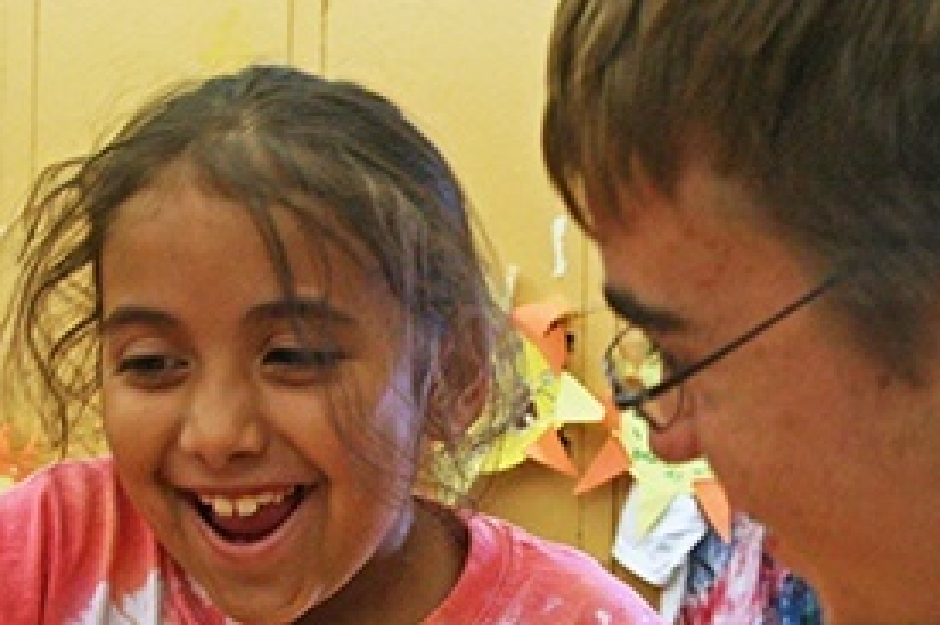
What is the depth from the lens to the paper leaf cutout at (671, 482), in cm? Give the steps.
Edge pixels: (639, 419), (639, 538)
True span parallel to the image plane ≈ 13.3 cm
Span in the image = 538 - 419 = 119 px
Focal length ≈ 2180 px
Distance from the camera = focal length × true span / span in the image = 2180 × 13.3 / 119 = 243.6 cm
